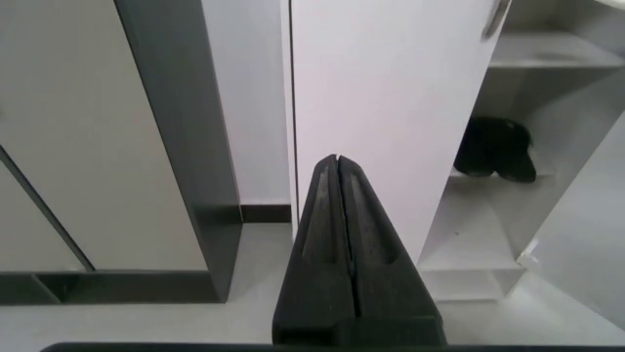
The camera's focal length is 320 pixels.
Input: What depth would a depth sensor at the camera report for the black slippers located at (496,148)?
[A] 15.7in
[B] 24.9in
Output: B
Input: What depth would a depth sensor at the camera report for the spot at pixel (102,279)?
[A] 16.1in
[B] 31.8in
[C] 63.0in
[D] 8.1in
Output: B
Input: What depth would a depth sensor at the camera report for the spot at pixel (93,99)?
[A] 16.6in
[B] 31.2in
Output: A
Input: What depth would a depth sensor at the camera report for the spot at pixel (447,59)?
[A] 15.4in
[B] 7.5in
[C] 31.5in
Output: A
Input: What depth would a depth sensor at the camera report for the spot at pixel (520,23)?
[A] 23.8in
[B] 15.7in
Output: A
Input: What depth would a depth sensor at the camera report for the spot at pixel (449,102)?
[A] 29.5in
[B] 89.0in
[C] 16.9in
[D] 51.2in
Output: C
Input: Between the black slippers located at (496,148) and the spot at pixel (102,279), how far is it?
[A] 110.2in
[B] 37.5in
[C] 64.3in
Output: B
